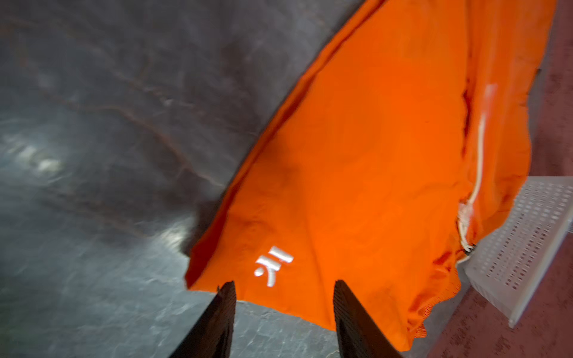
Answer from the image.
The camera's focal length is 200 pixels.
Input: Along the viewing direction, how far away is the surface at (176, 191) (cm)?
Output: 11.0 cm
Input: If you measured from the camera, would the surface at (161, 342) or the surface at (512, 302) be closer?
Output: The surface at (161, 342)
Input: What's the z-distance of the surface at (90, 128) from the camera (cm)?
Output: 8.6 cm
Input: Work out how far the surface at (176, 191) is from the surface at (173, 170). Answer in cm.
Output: 1.1 cm
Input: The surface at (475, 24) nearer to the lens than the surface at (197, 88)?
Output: No
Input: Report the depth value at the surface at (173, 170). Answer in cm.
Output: 10.7 cm
